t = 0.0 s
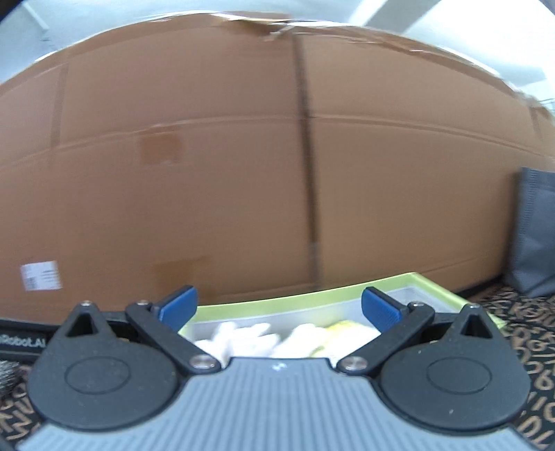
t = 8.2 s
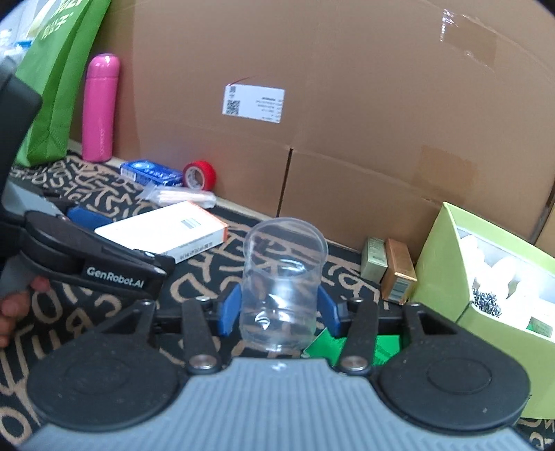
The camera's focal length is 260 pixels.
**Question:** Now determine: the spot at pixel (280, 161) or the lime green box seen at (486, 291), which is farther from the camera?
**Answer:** The spot at pixel (280, 161).

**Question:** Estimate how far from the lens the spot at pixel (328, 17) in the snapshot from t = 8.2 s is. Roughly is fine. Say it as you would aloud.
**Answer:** Twenty-one centimetres.

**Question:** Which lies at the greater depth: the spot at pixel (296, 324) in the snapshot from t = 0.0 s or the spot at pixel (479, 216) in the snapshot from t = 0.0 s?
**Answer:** The spot at pixel (479, 216) in the snapshot from t = 0.0 s.

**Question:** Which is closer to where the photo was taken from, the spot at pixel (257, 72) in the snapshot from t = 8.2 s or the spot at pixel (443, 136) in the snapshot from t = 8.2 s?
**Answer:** The spot at pixel (443, 136) in the snapshot from t = 8.2 s.

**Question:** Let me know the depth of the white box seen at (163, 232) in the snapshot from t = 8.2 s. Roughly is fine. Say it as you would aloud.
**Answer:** Twenty-two centimetres.

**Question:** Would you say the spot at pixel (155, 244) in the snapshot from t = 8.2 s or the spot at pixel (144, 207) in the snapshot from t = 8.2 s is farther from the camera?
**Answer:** The spot at pixel (144, 207) in the snapshot from t = 8.2 s.

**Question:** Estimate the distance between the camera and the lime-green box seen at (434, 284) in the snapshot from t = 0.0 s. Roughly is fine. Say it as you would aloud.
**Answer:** Twenty-eight centimetres.

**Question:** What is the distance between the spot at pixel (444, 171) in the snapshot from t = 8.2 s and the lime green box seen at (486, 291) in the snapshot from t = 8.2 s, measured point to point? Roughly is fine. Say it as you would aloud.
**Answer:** Fourteen centimetres.

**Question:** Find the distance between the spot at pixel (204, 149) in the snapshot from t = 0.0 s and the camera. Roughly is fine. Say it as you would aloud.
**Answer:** Twenty-nine centimetres.

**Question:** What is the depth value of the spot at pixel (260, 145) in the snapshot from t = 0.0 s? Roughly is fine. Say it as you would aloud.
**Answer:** Thirty-one centimetres.

